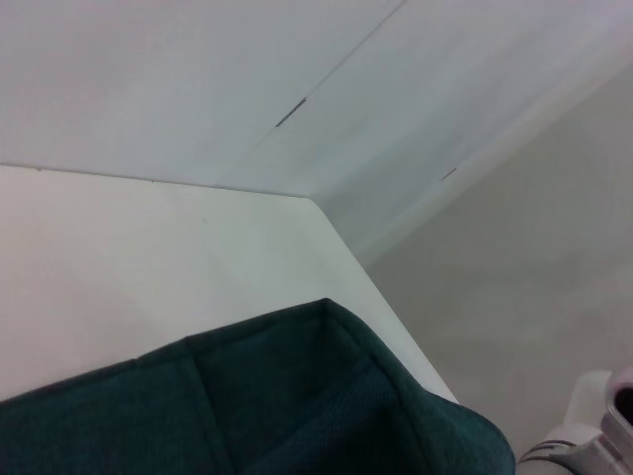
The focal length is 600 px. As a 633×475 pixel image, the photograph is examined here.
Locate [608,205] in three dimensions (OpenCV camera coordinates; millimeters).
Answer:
(647, -75, 1321)

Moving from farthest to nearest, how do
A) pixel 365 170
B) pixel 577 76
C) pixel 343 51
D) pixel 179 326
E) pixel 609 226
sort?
1. pixel 609 226
2. pixel 577 76
3. pixel 365 170
4. pixel 343 51
5. pixel 179 326

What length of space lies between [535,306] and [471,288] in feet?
0.48

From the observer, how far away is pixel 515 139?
1274 mm

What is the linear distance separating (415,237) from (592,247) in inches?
15.42

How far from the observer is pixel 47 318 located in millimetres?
386

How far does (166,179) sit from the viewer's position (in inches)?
23.54

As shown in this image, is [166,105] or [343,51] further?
[343,51]

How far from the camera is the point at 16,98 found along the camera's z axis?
391 millimetres

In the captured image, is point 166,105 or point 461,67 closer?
point 166,105

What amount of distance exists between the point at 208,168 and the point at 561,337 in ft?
3.49

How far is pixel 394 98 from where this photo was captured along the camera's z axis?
0.73 meters

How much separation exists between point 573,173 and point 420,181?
420mm

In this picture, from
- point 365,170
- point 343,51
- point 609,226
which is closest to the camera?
point 343,51

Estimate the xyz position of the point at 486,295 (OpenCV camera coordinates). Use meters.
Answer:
(0.418, 0.132, 1.440)

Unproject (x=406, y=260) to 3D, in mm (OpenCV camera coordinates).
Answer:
(241, 52, 1504)

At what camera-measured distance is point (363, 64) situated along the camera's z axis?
0.61 metres

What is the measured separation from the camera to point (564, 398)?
4.607 feet

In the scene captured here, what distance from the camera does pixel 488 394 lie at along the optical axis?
4.809 feet

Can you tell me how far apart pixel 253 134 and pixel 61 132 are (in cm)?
21.5

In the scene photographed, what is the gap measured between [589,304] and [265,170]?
96.2 centimetres

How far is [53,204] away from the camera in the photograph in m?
0.46

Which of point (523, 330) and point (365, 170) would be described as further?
point (523, 330)
